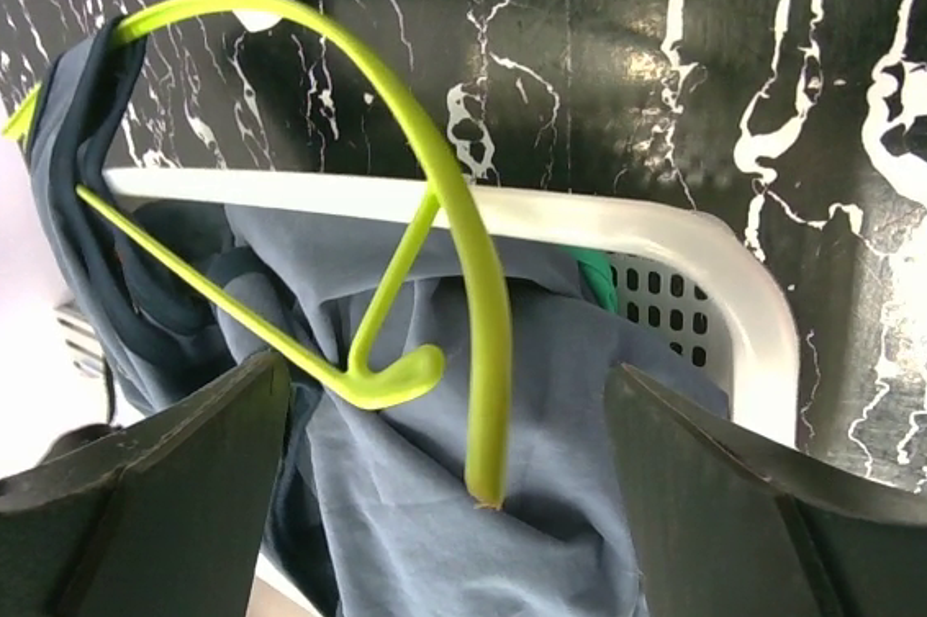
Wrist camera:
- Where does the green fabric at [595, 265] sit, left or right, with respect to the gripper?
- Going by the photo, right.
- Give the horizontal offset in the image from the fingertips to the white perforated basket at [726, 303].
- That's 6.6 cm right.
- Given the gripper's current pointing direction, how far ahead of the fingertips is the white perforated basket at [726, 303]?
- Roughly 1.1 cm ahead of the tips.
